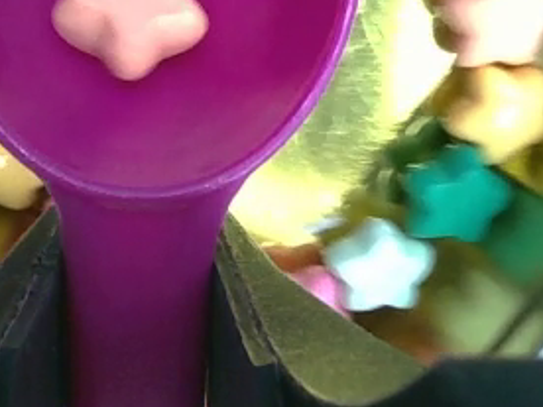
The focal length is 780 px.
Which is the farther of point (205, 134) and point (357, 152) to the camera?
point (357, 152)

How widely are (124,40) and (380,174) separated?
0.318 feet

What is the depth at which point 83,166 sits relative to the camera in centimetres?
10.2

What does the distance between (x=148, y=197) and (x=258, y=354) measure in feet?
0.098

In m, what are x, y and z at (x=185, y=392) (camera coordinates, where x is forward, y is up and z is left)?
(0.120, -0.029, 0.013)

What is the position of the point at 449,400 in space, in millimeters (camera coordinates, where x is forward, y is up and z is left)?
(36, -8, -8)

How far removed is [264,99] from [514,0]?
0.272ft

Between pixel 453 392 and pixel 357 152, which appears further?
pixel 357 152

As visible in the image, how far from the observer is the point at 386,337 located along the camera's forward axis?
0.644ft

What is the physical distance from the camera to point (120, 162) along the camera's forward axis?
104 millimetres

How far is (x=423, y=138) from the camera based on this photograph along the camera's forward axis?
19.3 cm

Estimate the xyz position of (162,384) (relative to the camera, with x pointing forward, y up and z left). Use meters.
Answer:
(0.118, -0.027, 0.017)

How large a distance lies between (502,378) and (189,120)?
3.13 inches

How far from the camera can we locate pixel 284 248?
0.647 ft

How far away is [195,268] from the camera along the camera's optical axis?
11.2 centimetres

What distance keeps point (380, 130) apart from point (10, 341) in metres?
0.127

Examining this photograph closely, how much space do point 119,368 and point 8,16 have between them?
54 millimetres

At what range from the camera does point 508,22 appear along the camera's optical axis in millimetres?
169

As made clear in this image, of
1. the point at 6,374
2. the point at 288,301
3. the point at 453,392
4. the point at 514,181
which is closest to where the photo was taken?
the point at 453,392

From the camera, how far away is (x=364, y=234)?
189 millimetres

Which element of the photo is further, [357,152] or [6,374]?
[357,152]

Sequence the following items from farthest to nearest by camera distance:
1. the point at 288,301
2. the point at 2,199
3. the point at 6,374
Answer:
the point at 2,199
the point at 288,301
the point at 6,374

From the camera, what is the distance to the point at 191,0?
0.374ft
